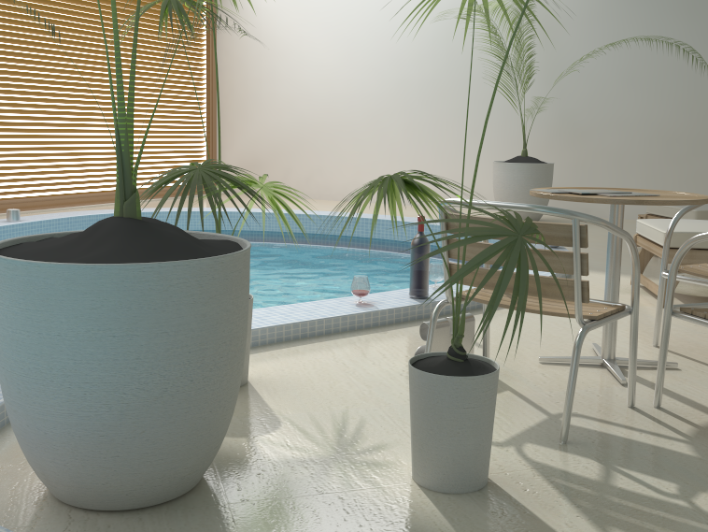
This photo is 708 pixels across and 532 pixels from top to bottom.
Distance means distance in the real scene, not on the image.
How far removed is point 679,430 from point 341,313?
1.70 metres

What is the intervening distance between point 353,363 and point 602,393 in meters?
0.98

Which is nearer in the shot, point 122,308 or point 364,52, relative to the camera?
point 122,308

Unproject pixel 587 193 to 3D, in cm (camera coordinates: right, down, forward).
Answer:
(91, -28, 322)

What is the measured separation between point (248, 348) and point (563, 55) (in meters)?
7.64

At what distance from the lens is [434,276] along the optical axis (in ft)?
15.3

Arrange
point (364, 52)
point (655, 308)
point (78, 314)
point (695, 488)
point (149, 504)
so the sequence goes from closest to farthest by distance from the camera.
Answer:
1. point (78, 314)
2. point (149, 504)
3. point (695, 488)
4. point (655, 308)
5. point (364, 52)

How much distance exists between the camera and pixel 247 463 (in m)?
2.39

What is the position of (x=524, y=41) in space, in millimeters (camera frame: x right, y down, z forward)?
(1896, -2495, 9150)

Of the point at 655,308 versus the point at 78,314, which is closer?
the point at 78,314

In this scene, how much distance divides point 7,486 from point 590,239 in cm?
631

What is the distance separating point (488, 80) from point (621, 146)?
178 centimetres

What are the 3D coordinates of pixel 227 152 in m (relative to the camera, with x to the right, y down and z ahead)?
(-1.85, -1.65, 12.01)

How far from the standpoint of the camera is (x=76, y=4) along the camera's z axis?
984 cm

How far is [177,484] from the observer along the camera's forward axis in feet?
6.88

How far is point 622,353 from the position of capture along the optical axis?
145 inches

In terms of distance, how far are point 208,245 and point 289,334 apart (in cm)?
158

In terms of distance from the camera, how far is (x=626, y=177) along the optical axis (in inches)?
374

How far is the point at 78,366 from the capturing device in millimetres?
1879

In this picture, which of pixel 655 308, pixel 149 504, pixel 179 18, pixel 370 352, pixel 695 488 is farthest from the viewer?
pixel 655 308

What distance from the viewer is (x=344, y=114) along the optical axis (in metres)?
11.1

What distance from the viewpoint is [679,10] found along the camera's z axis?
9005 millimetres

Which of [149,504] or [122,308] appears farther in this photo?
[149,504]
